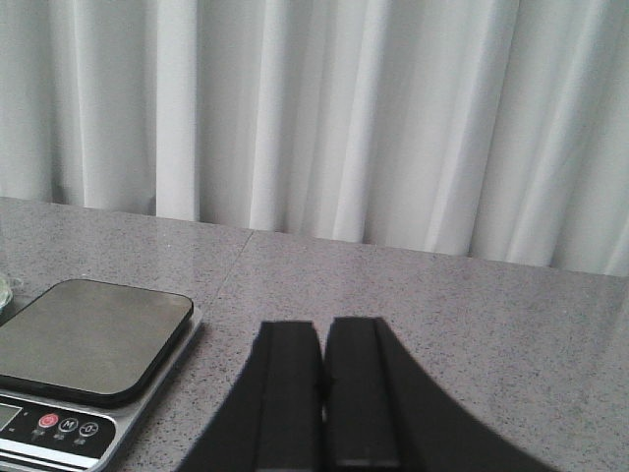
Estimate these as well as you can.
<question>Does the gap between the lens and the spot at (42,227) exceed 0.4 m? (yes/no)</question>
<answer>yes</answer>
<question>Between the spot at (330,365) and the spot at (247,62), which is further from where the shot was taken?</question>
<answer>the spot at (247,62)</answer>
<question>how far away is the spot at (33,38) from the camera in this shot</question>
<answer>approximately 0.694 m</answer>
